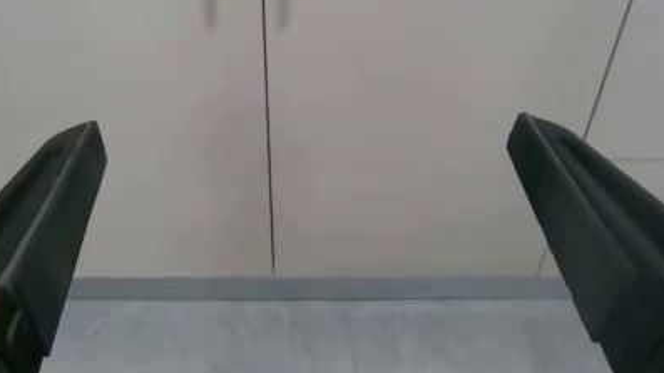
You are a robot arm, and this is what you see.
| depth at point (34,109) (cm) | 61.1 |
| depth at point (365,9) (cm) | 58.6 |
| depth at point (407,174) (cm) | 74.0 |
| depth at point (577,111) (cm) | 70.3 |
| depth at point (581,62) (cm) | 66.0 |
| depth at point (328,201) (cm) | 75.5 |
